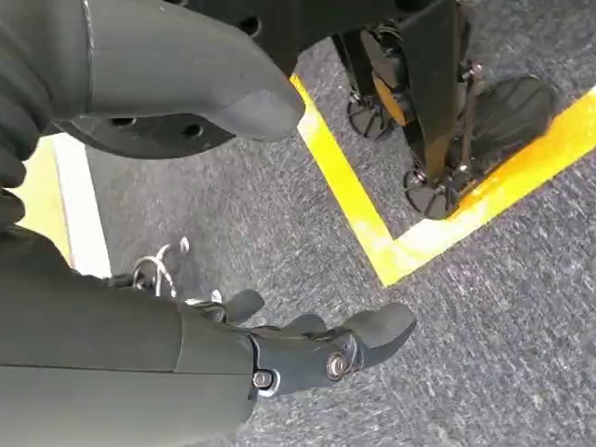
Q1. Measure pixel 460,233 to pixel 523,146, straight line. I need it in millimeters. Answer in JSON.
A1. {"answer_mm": 153}

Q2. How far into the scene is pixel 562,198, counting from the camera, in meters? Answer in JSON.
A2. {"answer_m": 0.521}

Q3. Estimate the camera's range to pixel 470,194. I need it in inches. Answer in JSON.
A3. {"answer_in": 23.9}

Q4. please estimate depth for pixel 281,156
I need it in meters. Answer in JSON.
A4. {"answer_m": 0.912}

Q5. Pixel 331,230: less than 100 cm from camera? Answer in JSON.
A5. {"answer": true}

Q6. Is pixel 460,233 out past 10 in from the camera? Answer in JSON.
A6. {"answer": true}

